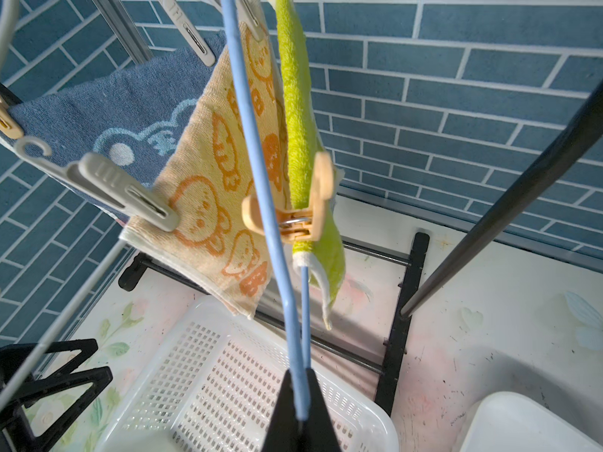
| estimated depth of pixel 480,322 (cm) | 43.2 |
| range pixel 42,127 to pixel 145,286 (cm) | 39.4 |
| nearest pick (pixel 404,403, pixel 119,82) | pixel 119,82 |
| pixel 42,127 range from camera (cm) | 25.1 |
| pixel 480,322 / pixel 404,403 distance (cm) | 18.2 |
| pixel 145,286 depth value (cm) | 56.2 |
